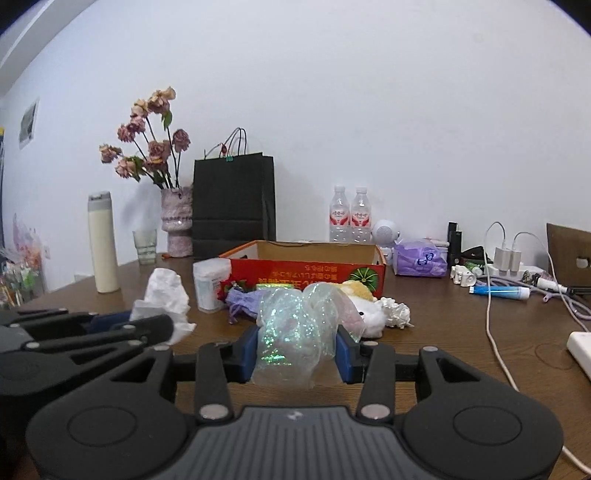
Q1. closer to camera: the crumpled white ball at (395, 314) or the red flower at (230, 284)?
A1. The crumpled white ball

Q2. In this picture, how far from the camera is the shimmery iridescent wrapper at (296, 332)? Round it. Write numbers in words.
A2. Thirteen centimetres

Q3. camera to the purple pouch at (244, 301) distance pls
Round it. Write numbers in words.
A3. Forty-one centimetres

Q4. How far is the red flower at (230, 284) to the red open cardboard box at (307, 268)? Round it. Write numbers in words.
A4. Fourteen centimetres

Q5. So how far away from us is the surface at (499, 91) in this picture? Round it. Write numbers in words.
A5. Sixty-one centimetres

